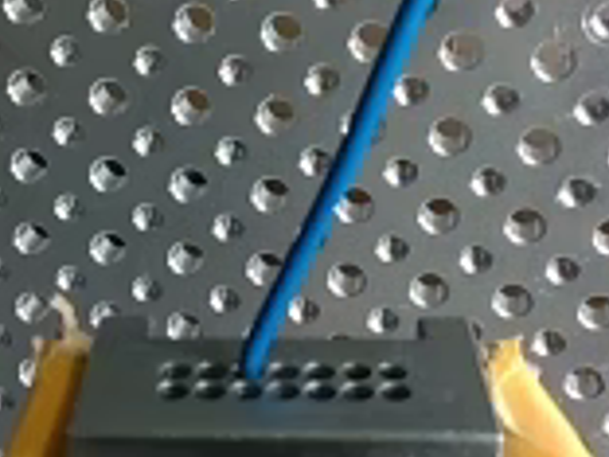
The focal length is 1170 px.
From the camera's viewpoint, the farther of the spot at (x=427, y=361) and the spot at (x=603, y=197) is the spot at (x=603, y=197).
From the camera's viewpoint, the farther of the spot at (x=493, y=333) and the spot at (x=181, y=439) is the spot at (x=493, y=333).
The depth at the spot at (x=607, y=330) is 28.6 cm.
The camera is separated from the spot at (x=76, y=13) by 26.8 cm.
In camera coordinates, the spot at (x=603, y=111) has a depth of 26.5 cm.
The straight-line distance between the spot at (x=607, y=330) and the spot at (x=603, y=111) is 5.5 cm.
